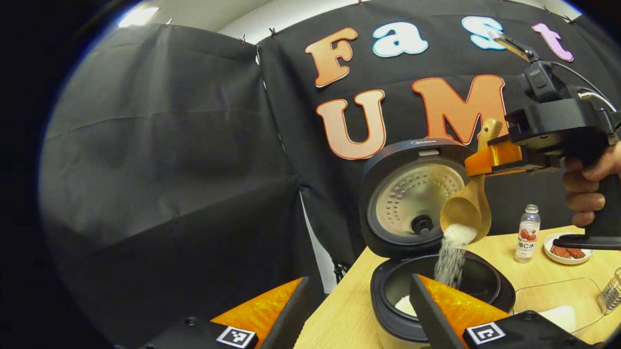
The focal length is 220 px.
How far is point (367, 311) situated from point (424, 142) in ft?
1.414

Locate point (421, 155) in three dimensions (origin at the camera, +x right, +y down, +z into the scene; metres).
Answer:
(0.154, -0.033, 0.268)

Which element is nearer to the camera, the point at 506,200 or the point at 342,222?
the point at 506,200

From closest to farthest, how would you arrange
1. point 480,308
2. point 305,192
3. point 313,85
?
point 480,308, point 313,85, point 305,192

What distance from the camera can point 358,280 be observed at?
534mm

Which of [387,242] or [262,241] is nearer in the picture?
[387,242]

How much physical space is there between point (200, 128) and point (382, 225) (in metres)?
0.773

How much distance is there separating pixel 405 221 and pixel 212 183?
0.685m

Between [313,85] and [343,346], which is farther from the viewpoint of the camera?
[313,85]

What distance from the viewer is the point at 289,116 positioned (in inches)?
43.39

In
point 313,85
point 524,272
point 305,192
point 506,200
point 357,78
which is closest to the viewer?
point 524,272

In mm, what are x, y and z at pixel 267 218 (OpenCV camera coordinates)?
(-200, 218, 928)

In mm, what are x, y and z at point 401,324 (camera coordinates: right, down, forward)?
(108, 223, 192)

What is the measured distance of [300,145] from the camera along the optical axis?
1.103m

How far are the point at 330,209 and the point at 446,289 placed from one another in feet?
3.434

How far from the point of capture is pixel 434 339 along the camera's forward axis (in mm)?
61

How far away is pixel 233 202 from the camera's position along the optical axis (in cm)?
80.6

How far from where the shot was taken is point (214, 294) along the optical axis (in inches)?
24.57

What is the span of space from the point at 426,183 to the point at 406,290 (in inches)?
9.94

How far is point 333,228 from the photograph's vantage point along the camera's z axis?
1149 millimetres

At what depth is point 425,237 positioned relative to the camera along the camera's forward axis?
0.346 meters

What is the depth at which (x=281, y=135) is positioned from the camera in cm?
113.8

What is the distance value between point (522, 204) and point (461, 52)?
692 mm
